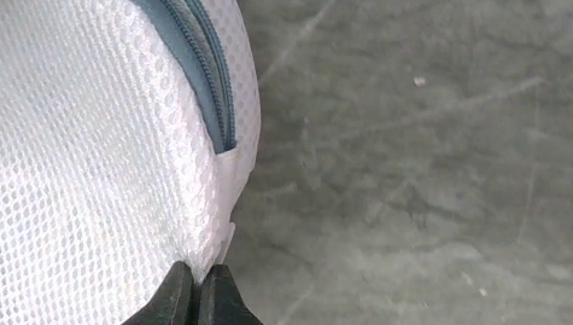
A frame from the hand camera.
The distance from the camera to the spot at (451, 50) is 22.3 centimetres.
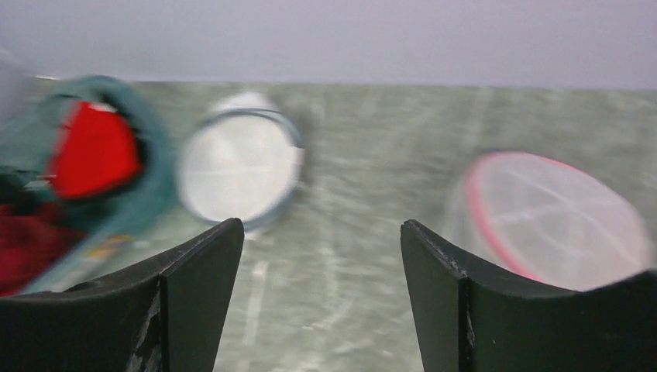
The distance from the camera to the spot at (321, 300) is 39.8 centimetres.
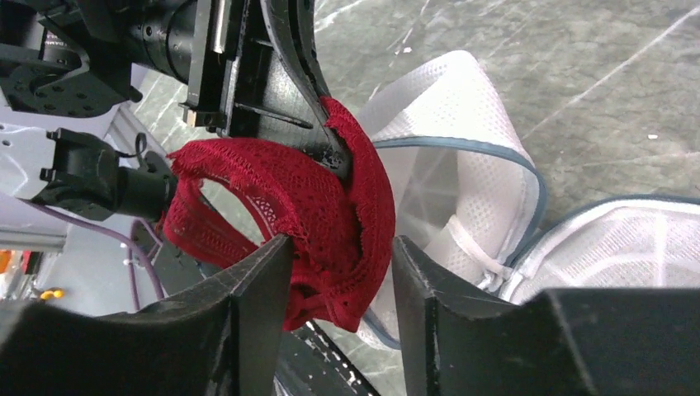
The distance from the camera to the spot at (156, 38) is 22.6 centimetres.
